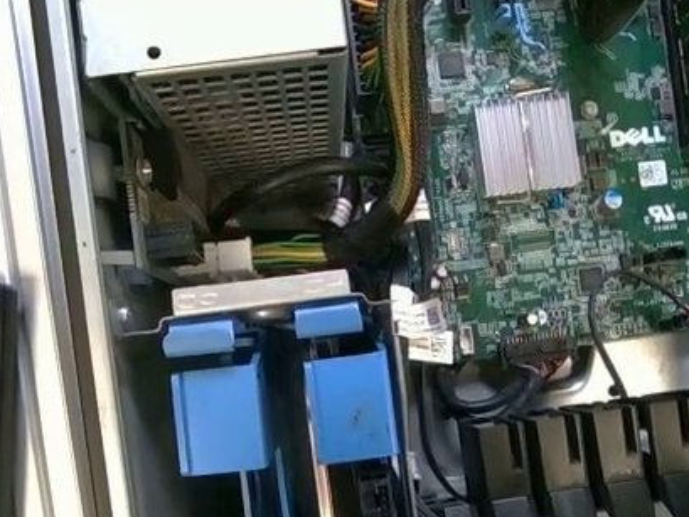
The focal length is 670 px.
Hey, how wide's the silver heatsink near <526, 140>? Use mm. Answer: Roughly 44 mm.
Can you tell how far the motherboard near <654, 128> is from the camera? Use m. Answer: Roughly 0.310 m.
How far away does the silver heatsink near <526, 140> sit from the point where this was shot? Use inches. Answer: Roughly 11.8 in.
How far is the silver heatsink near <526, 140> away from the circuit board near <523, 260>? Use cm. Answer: Roughly 5.4 cm.
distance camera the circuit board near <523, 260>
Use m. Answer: Roughly 0.308 m.
